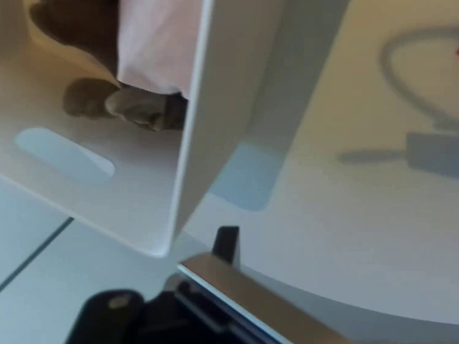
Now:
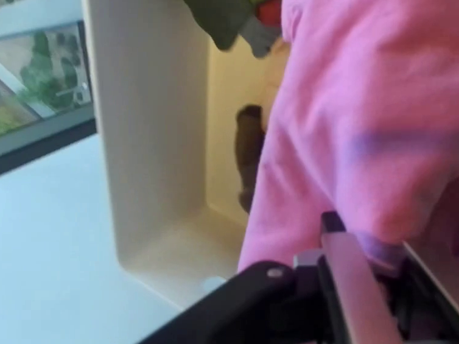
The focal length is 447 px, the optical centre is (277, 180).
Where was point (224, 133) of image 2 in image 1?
out of view
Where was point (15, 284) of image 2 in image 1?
out of view
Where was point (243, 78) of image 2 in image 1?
out of view
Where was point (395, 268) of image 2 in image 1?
out of view
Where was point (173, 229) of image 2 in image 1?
out of view
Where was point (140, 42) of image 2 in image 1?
out of view
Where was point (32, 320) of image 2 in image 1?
out of view
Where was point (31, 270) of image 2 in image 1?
out of view
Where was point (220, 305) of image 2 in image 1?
on the gripper
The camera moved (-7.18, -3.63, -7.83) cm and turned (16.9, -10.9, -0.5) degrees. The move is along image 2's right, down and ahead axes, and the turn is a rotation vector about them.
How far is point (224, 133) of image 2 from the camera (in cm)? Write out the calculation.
Match in image 1: out of view, so can't triangulate
Depth ~ 56.5 cm
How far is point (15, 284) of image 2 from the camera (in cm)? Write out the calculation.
Match in image 1: out of view, so can't triangulate
Depth ~ 101.7 cm
